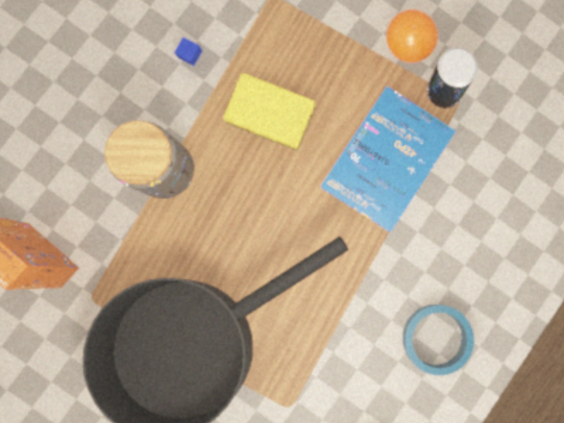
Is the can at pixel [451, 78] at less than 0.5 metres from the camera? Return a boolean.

false

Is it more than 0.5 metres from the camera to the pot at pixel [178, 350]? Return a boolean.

true

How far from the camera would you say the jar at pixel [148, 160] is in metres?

0.970 metres

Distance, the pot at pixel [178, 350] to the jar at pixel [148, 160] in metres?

0.285 metres

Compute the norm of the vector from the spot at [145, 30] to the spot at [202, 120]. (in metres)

0.156 metres

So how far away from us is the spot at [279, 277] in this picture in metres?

0.969 metres

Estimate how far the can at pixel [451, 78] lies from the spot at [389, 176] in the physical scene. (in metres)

0.179 metres

